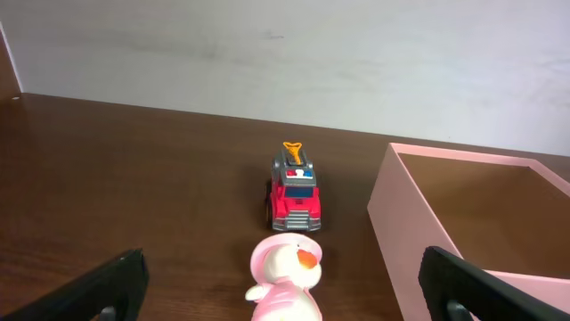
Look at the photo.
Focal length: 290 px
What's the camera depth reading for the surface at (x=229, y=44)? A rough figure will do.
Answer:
56 centimetres.
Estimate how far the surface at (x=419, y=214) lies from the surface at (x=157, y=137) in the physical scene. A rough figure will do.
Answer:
44 centimetres.
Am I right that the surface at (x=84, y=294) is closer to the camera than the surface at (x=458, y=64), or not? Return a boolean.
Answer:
True
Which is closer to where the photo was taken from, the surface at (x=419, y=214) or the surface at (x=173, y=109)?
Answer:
The surface at (x=419, y=214).
